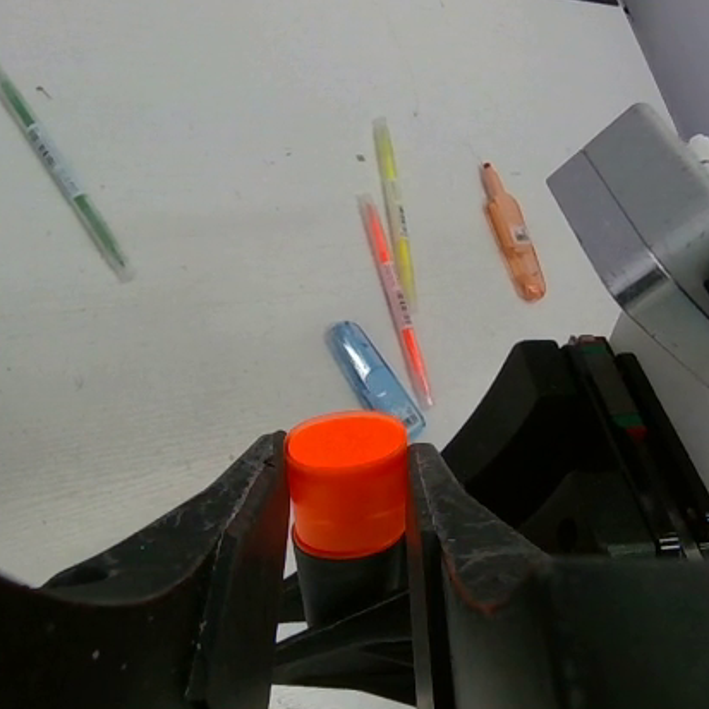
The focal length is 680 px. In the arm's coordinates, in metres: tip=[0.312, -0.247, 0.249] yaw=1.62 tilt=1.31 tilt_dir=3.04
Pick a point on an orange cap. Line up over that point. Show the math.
Orange cap: at (345, 459)
Going straight down, the gripper lands at: (349, 456)
Gap right in the picture ≈ -0.006 m
Gap up in the picture ≈ -0.004 m
Picture right, in the arm's axes = (cos(yaw), sin(yaw)) = (cos(1.62), sin(1.62)) = (-0.049, 0.999)
Picture up, in the arm's axes = (-sin(yaw), cos(yaw)) = (-0.999, -0.049)
Move = gap right × picture right + gap up × picture up = -0.006 × (-0.049, 0.999) + (-0.004) × (-0.999, -0.049) = (0.004, -0.006) m
Target = tip + move = (0.312, -0.247) + (0.004, -0.006) = (0.316, -0.253) m
Length of the move = √(0.004² + (-0.006)²) = 0.007 m
Lined up before moving (within 0.02 m)? 0.007 < 0.02, so yes
